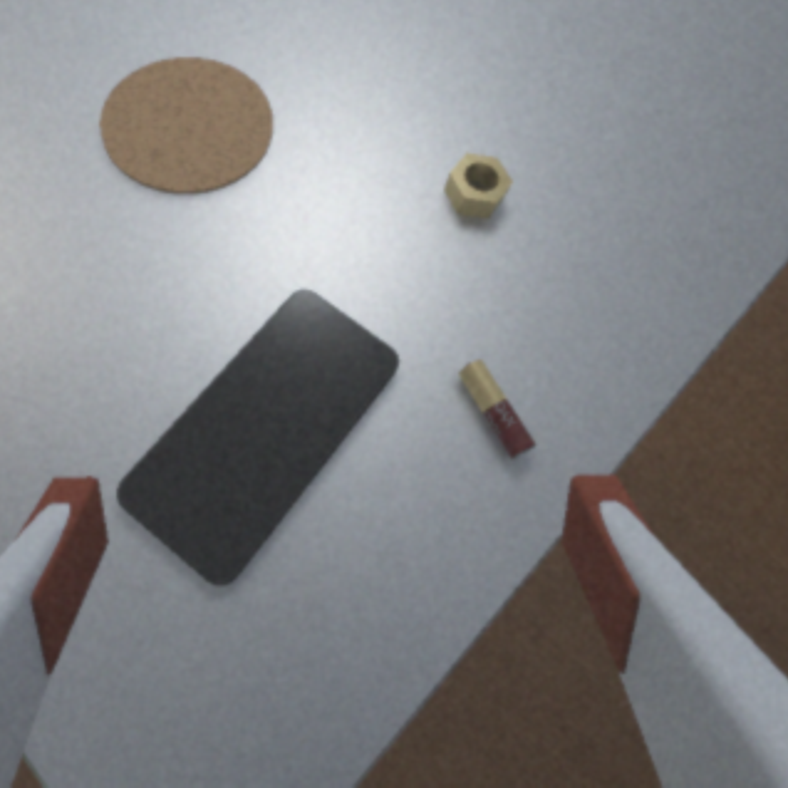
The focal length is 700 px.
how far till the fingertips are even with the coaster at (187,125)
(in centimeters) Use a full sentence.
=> Counting only the direction the gripper points, the coaster is ahead of the jaw tips by 31.0 cm.
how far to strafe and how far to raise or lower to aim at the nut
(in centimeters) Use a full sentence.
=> Centering the claw on the nut means moving it 8.8 cm right and 0.9 cm up.
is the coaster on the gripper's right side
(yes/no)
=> No
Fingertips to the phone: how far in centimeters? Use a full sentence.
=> The distance from the fingertips to the phone is 19.5 cm.
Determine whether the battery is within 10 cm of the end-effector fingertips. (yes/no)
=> No
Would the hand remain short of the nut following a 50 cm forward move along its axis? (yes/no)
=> No
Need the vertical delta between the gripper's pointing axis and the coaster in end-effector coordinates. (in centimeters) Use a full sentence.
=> Looking through the wrist camera, the vertical separation between the gripper's forward line and the coaster is 3.6 cm up.
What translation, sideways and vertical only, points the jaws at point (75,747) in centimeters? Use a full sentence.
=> Pointing the fingers straight at point (75,747) calls for a shift of 10.2 cm left and 17.5 cm down.
